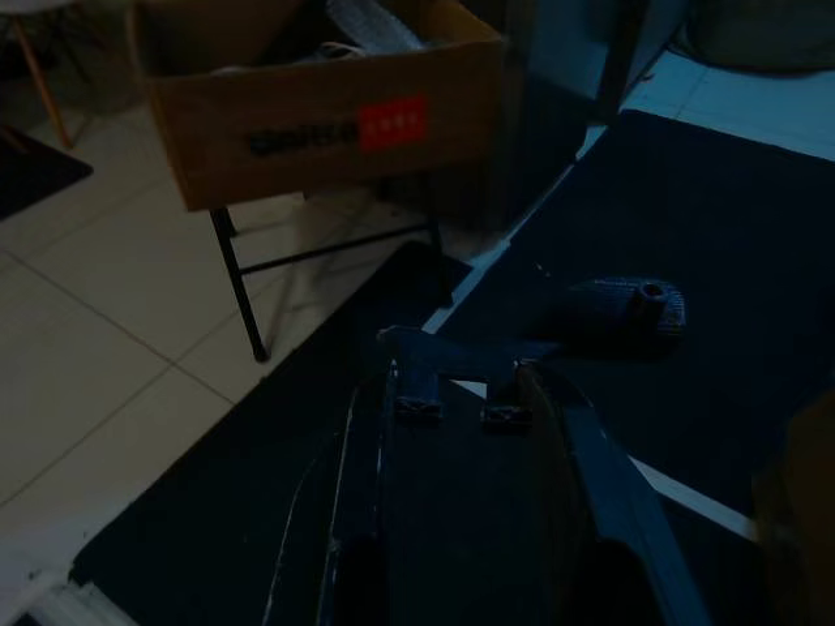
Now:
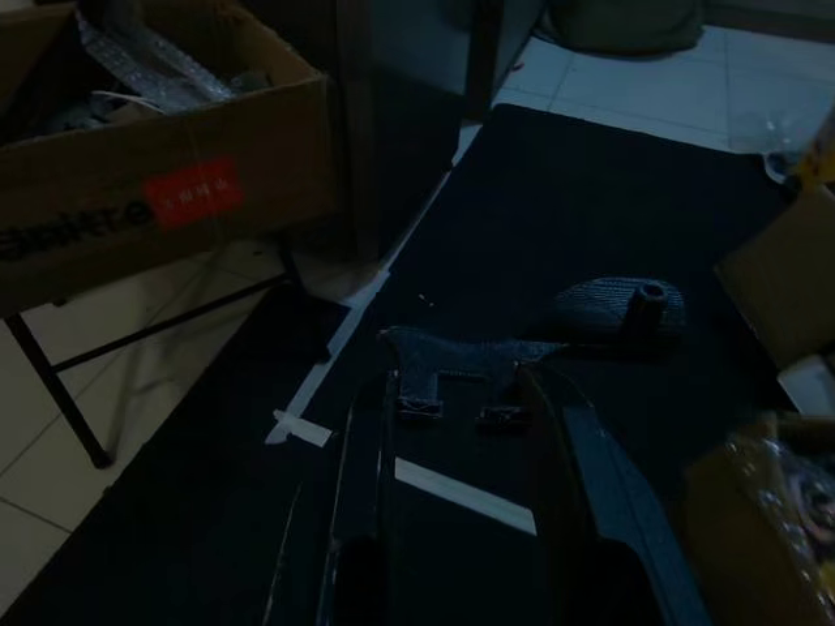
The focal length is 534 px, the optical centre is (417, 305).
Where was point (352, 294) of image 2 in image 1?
[476, 256]
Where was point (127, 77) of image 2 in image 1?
[353, 32]
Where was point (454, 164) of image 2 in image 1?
[577, 159]
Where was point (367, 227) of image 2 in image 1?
[497, 197]
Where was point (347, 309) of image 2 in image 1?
[470, 268]
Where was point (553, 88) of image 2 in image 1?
[682, 99]
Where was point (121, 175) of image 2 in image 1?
[347, 99]
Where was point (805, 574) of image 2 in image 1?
out of view
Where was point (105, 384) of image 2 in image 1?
[264, 300]
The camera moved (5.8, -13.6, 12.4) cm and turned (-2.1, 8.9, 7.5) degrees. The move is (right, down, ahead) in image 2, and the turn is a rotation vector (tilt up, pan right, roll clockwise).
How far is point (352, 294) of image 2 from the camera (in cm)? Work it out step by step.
In image 1: (476, 256)
Lens distortion: small
With the camera's turn undone = (476, 256) rotated by (2.1, -8.9, -7.5) degrees = (385, 235)
Shift in y = 235 - 294 = -59 px
Pixels from centre = 235 - 305 = -70 px
Depth = (focal length * move down - pixels from centre * move ahead) / shift = (534 * (-13.6) - (-70) * 12.4) / (-59) = (-7262.4 - (-868)) / (-59) = -6394.4 / (-59) = 108.4 cm
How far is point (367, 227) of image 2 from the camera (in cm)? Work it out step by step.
In image 1: (497, 197)
Lens distortion: small
With the camera's turn undone = (497, 197) rotated by (2.1, -8.9, -7.5) degrees = (398, 173)
Shift in y = 173 - 227 = -54 px
Pixels from centre = 173 - 305 = -132 px
Depth = (focal length * move down - pixels from centre * move ahead) / shift = (534 * (-13.6) - (-132) * 12.4) / (-54) = (-7262.4 - (-1636.8)) / (-54) = -5625.6 / (-54) = 104.2 cm
